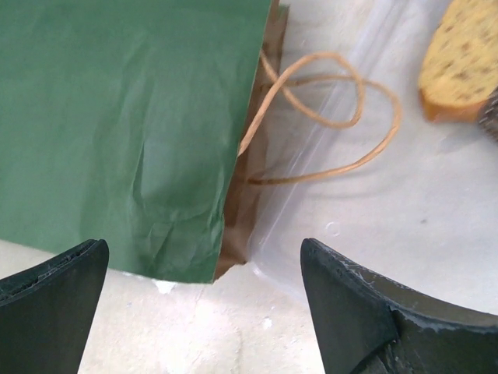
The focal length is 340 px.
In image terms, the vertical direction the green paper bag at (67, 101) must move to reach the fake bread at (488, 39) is up.
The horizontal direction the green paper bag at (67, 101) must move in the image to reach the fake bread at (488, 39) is right.
